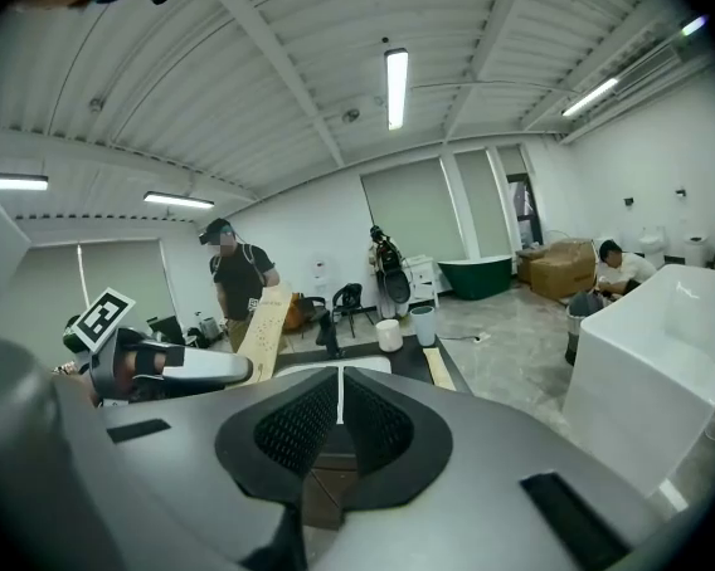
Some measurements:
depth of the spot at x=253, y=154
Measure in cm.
214 centimetres

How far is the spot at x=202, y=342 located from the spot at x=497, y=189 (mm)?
6669 millimetres

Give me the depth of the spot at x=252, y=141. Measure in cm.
187 centimetres

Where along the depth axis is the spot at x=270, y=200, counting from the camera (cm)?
342 centimetres

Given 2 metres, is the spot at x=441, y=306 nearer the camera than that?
no

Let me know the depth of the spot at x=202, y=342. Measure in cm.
323 centimetres

